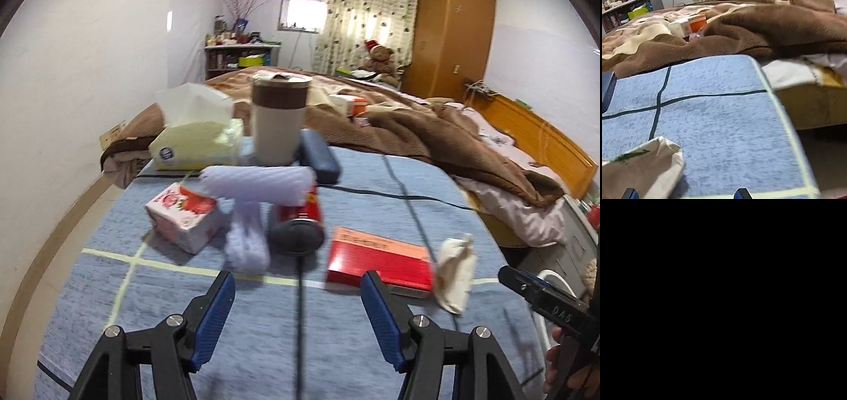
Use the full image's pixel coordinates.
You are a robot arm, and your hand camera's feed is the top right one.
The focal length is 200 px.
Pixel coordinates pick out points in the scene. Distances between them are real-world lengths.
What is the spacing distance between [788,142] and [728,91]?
0.122 metres

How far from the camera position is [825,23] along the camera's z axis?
19.98 inches

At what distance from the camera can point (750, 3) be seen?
135.0 centimetres

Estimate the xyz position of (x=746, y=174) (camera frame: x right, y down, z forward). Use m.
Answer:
(0.021, 0.065, 0.169)

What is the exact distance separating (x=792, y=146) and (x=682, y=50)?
43.5 centimetres

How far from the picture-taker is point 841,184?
2.013ft

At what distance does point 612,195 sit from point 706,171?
8.9 cm

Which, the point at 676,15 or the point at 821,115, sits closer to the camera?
the point at 821,115

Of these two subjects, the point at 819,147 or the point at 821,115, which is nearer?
the point at 821,115

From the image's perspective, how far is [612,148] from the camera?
0.219 meters

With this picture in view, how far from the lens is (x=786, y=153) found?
183 mm

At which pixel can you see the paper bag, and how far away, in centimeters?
(640, 175), 14.9 centimeters

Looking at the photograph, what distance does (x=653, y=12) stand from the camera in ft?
5.260

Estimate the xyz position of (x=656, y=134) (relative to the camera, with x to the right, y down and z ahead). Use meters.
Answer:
(-0.082, 0.042, 0.229)

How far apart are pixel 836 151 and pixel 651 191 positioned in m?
0.806

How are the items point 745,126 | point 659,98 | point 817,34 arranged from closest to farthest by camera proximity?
point 745,126
point 659,98
point 817,34

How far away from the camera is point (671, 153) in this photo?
0.164 meters

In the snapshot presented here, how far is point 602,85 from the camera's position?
0.341 m
